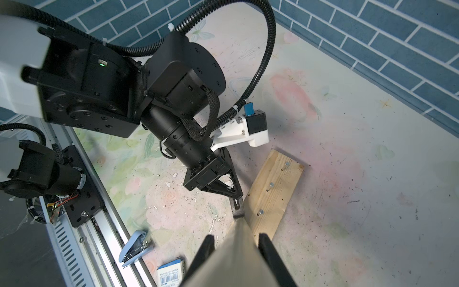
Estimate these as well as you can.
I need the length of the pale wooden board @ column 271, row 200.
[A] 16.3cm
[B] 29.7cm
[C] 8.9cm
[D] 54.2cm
A
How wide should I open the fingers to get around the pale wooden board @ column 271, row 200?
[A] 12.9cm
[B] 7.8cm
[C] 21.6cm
B
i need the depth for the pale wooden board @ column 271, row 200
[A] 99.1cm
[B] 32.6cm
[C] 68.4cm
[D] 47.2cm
B
